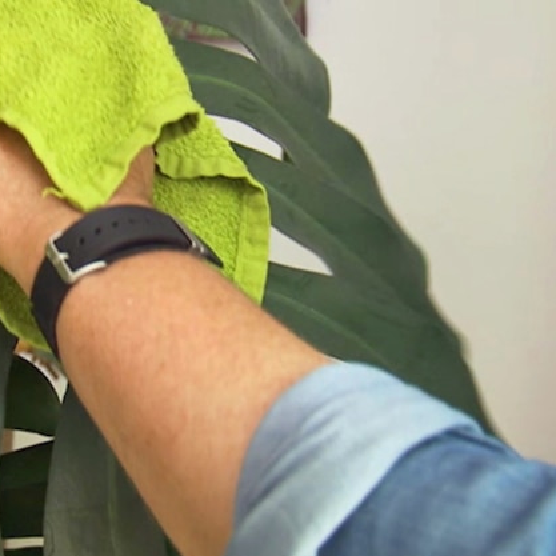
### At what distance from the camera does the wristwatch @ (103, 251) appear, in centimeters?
52.8 centimeters

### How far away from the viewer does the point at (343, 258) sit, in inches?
28.1 inches

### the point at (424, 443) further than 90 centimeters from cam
no

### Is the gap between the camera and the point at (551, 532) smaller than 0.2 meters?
no

